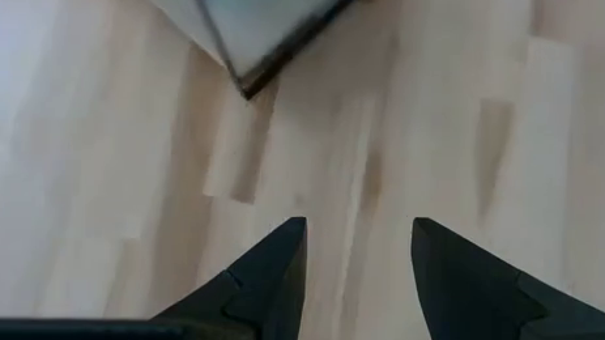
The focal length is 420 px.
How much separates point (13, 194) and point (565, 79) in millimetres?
500

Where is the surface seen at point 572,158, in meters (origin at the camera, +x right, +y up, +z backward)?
(0.240, 0.010, -0.360)

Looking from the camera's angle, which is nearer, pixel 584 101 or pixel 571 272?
pixel 571 272

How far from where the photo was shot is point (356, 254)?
352mm

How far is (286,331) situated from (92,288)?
33.0cm

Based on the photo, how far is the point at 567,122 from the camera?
0.367 meters

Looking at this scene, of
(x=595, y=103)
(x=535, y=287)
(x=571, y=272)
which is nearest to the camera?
(x=535, y=287)

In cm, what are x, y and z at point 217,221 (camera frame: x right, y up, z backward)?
(-7.1, -4.3, -36.2)

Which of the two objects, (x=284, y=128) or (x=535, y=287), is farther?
(x=284, y=128)

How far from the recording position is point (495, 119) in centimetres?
37.0

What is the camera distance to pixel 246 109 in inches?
14.97

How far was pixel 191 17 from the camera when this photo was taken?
35.2cm

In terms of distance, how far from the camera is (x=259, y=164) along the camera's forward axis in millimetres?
370

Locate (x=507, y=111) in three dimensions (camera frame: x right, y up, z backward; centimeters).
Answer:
(18.6, 5.3, -37.0)

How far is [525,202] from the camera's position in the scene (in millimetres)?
355

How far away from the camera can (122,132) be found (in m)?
0.380

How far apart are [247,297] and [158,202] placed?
323 millimetres

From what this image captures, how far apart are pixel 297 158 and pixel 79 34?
235 millimetres

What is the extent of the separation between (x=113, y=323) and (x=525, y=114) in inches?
15.87

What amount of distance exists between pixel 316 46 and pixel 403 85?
87 mm

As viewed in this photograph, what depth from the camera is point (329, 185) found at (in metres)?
0.364

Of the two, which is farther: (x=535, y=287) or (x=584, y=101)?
(x=584, y=101)

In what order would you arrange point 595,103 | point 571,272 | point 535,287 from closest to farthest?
1. point 535,287
2. point 571,272
3. point 595,103
